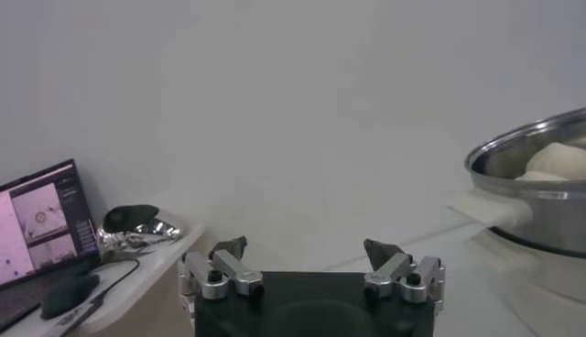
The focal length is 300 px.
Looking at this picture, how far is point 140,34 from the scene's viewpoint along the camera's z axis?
66.8cm

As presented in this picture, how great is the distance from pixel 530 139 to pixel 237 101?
54.4cm

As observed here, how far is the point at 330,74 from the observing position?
652 mm

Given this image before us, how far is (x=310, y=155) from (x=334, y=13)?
30.5 cm

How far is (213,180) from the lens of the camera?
2.350 feet

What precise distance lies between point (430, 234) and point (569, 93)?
40.3cm

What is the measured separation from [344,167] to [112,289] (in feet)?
1.635

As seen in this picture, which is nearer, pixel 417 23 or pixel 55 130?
pixel 417 23

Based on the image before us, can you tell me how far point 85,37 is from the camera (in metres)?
0.679

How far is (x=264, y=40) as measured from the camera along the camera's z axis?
2.134ft

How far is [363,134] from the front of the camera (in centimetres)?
66.9

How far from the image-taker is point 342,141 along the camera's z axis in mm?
676

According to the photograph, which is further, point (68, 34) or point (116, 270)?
point (68, 34)

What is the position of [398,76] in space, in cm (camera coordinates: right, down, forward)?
(22.3, -19.9, 64.2)

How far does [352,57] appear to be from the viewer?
0.642 meters

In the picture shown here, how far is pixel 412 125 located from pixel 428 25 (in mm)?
208

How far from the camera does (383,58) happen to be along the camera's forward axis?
63.8 cm

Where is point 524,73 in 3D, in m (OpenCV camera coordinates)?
(0.476, -0.199, 0.617)

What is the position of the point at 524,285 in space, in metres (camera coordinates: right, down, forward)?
(0.270, 0.135, 0.350)

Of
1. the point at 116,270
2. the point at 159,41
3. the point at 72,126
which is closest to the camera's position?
the point at 116,270

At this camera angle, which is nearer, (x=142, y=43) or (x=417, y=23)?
(x=417, y=23)

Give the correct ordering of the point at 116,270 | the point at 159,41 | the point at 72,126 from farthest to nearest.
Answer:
the point at 72,126 > the point at 159,41 > the point at 116,270

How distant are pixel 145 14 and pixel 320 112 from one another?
1.460 ft
